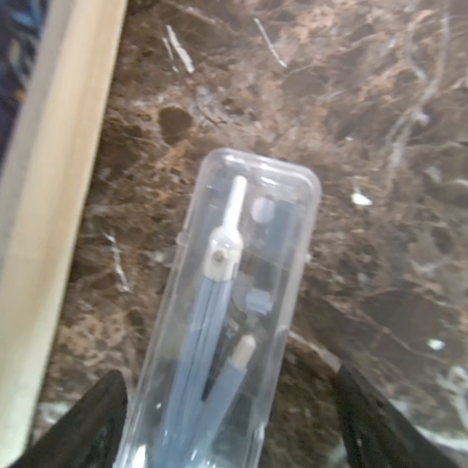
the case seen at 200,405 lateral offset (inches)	0.4 to the left
